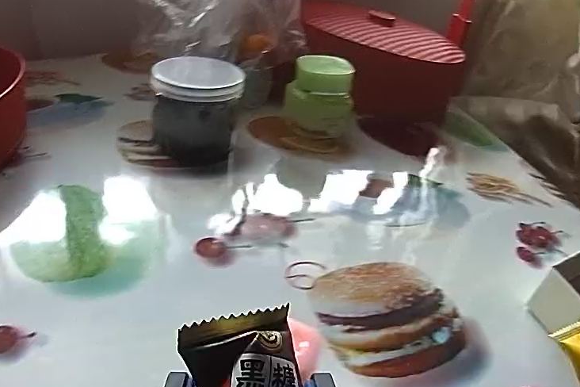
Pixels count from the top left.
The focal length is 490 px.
Q: Which side of centre would the box at <566, 288> appear on in a copy of this photo wrongly mirrored left-to-right twice, left or right?
A: Right.
Q: If every pixel's y is replaced by the image height minus y, which side of the dark jar at <192, 112> does the green jar at <319, 93> land on, left or right?
A: Right.
